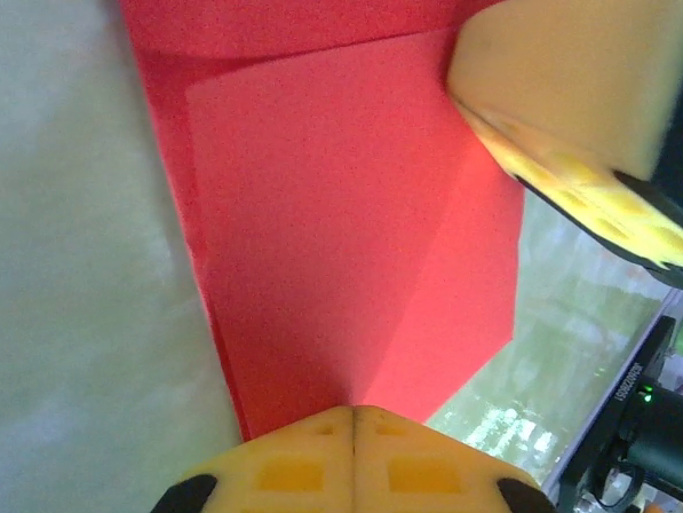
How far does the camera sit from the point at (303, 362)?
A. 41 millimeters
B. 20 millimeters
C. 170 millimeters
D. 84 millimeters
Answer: D. 84 millimeters
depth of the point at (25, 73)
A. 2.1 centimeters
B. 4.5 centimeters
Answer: B. 4.5 centimeters
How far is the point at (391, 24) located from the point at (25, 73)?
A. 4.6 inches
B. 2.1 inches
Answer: B. 2.1 inches
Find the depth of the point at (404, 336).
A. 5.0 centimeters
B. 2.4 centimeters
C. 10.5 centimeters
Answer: C. 10.5 centimeters
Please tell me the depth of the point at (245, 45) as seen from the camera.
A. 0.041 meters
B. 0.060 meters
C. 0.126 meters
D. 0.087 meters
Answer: B. 0.060 meters
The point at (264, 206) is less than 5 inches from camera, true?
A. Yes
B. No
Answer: A. Yes
